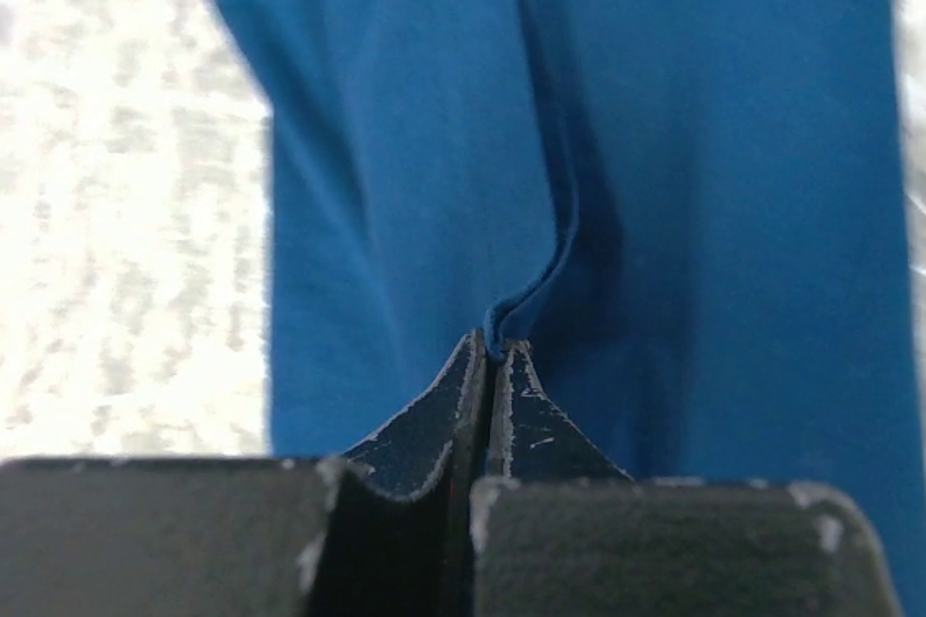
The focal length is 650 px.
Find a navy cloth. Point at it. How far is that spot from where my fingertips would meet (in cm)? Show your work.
Where the fingertips would meet: pixel (498, 355), depth: about 14.9 cm
Navy cloth: pixel (589, 125), depth: about 20.9 cm
Forward = object depth - fingertip depth = 20.9 - 14.9 = 6.0 cm
Right of the fingertips: about 2.7 cm
Down from the fingertips: about -6.7 cm
Distance = sqrt(forward^2 + right^2 + down^2) = sqrt(6.0^2 + 2.7^2 + (-6.7)^2) = 9.4 cm
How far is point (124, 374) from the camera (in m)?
0.29
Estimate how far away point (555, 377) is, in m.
0.19
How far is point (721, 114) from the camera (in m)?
0.19
